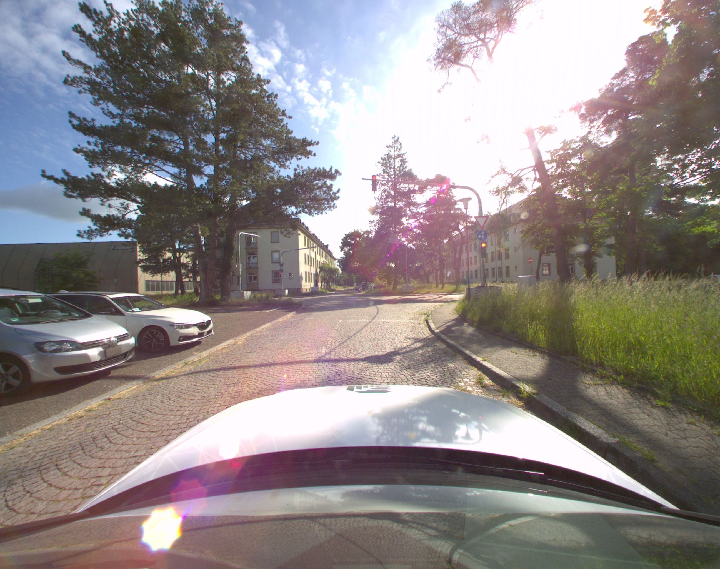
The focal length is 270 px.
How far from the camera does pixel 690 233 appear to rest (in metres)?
15.2

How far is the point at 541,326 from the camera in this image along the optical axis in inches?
232

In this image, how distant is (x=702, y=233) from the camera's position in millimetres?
15035

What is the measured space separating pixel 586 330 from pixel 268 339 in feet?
24.9

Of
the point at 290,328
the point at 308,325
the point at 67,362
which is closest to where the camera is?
the point at 67,362

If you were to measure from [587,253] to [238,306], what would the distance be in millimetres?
29293

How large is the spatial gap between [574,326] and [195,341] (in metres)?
8.72

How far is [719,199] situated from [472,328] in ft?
59.8

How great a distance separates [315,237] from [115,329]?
6577cm

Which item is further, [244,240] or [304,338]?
[244,240]

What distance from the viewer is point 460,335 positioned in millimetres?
7293

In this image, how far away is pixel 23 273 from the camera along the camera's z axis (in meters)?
47.2

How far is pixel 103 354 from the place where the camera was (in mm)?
4620

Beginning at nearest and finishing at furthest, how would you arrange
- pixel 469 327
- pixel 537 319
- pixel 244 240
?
pixel 537 319
pixel 469 327
pixel 244 240

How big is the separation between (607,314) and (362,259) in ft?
167

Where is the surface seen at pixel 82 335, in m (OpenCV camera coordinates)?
(-4.72, 0.86, 4.49)

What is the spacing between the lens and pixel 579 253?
23154 mm

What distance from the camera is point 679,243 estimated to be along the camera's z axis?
58.6 metres

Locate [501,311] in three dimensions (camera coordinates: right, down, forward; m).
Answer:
(4.11, 0.86, 8.12)

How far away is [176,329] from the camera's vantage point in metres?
6.60

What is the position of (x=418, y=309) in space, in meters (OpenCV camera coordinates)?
(3.09, 1.52, 15.65)

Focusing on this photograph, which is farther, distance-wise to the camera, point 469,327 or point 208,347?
point 469,327
